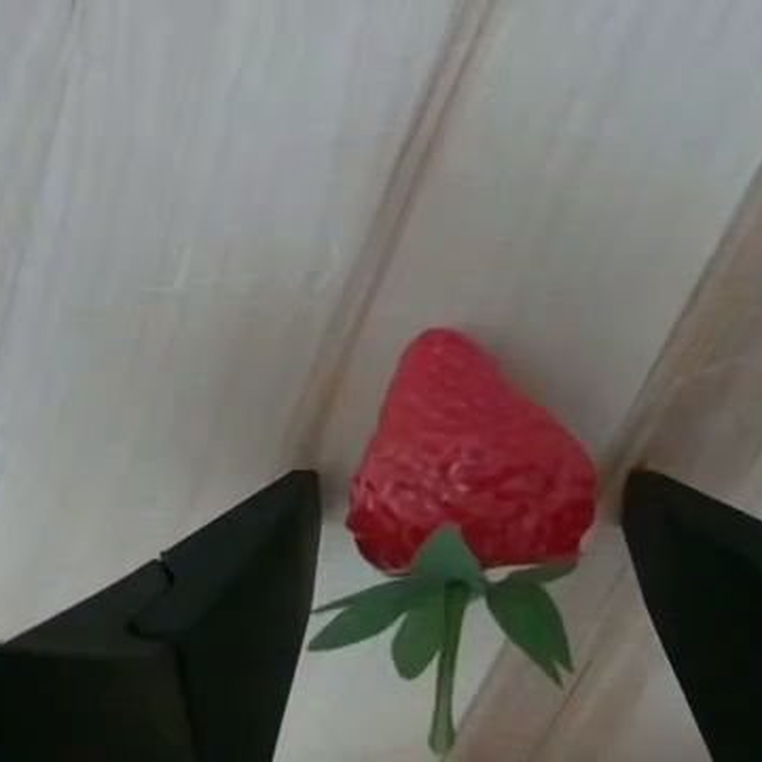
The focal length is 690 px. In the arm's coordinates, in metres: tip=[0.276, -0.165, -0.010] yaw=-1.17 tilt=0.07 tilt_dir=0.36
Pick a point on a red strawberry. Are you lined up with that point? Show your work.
Red strawberry: pixel (470, 460)
Going straight down, the gripper lands at: (479, 506)
Offset right in the picture: about -0.003 m
Offset up in the picture: about 0.015 m
Picture right, in the arm's axes = (cos(yaw), sin(yaw)) = (cos(-1.17), sin(-1.17)) = (0.390, -0.921)
Picture up, in the arm's axes = (-sin(yaw), cos(yaw)) = (0.921, 0.390)
Move = offset right * picture right + offset up * picture up = -0.003 * (0.390, -0.921) + 0.015 * (0.921, 0.390) = (0.013, 0.009) m
New position = tip + move = (0.276, -0.165) + (0.013, 0.009) = (0.289, -0.156) m
Length of the move = sqrt(0.013^2 + 0.009^2) = 0.016 m
Lined up (within 0.02 m)? 0.016 < 0.02, so yes
